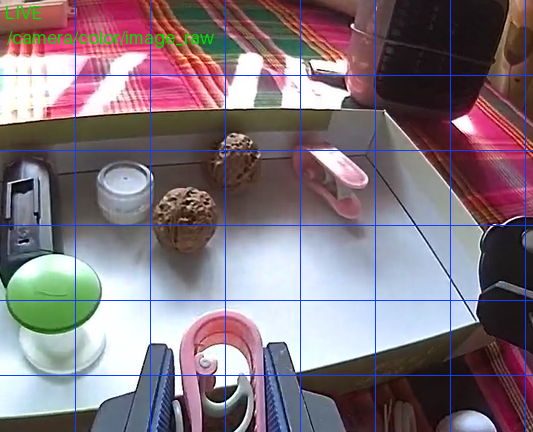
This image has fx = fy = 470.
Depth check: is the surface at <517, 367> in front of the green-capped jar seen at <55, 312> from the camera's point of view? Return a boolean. False
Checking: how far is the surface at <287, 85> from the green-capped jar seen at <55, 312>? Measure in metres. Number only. 0.259
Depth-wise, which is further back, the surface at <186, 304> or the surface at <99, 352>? surface at <186, 304>
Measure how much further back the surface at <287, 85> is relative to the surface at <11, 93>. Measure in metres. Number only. 0.074
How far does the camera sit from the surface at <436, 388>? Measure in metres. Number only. 0.187
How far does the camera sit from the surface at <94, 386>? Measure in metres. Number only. 0.152
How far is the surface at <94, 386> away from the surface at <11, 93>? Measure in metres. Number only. 0.216
